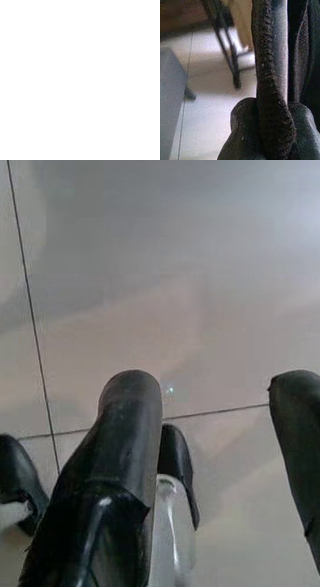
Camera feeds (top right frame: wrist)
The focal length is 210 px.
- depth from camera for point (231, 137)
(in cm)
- Roughly 6.7 cm from the viewpoint.
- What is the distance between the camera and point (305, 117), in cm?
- Point (305, 117) sits about 6.8 cm away.
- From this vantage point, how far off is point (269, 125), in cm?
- That's 6.0 cm.
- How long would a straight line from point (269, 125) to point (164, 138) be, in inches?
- The distance is about 32.6 in.
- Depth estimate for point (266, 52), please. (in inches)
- 2.6 in, roughly.
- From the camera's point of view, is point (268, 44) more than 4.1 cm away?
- yes
